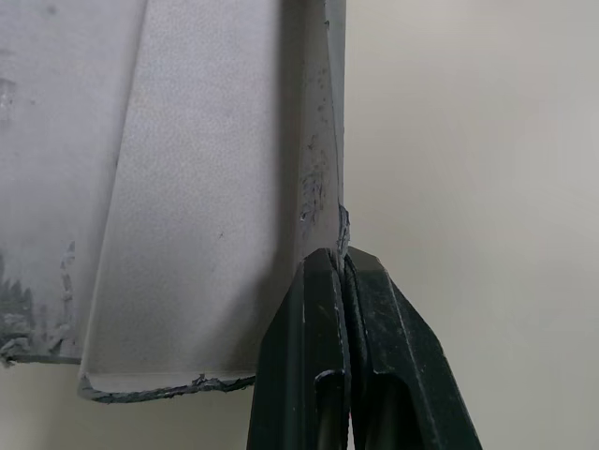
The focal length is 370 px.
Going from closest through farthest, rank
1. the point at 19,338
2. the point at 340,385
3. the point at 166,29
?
the point at 340,385 < the point at 19,338 < the point at 166,29

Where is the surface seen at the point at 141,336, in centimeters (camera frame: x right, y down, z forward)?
(-3.9, 2.7, 9.1)

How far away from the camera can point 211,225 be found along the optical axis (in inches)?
4.17

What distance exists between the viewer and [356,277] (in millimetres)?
73

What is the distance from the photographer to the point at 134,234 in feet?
0.328

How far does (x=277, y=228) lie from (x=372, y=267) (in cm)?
4.0

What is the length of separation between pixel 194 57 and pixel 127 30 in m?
0.024

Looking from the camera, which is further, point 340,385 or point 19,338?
point 19,338

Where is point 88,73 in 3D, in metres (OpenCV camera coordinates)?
(-0.066, -0.049, 0.114)

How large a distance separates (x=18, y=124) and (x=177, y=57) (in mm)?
51

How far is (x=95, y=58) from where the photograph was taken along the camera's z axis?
11.6cm

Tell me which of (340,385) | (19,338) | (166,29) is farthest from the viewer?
(166,29)

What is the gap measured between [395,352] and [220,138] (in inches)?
3.28

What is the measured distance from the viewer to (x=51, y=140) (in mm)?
106

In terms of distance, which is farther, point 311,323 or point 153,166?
point 153,166

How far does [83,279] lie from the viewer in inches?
3.70

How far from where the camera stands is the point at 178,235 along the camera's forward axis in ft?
0.335

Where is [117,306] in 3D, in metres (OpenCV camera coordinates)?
(-0.046, 0.019, 0.093)

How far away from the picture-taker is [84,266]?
95 millimetres

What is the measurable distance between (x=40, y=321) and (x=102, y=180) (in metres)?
0.040

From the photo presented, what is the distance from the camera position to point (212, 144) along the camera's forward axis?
11.4 centimetres

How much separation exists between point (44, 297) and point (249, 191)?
6.0 centimetres
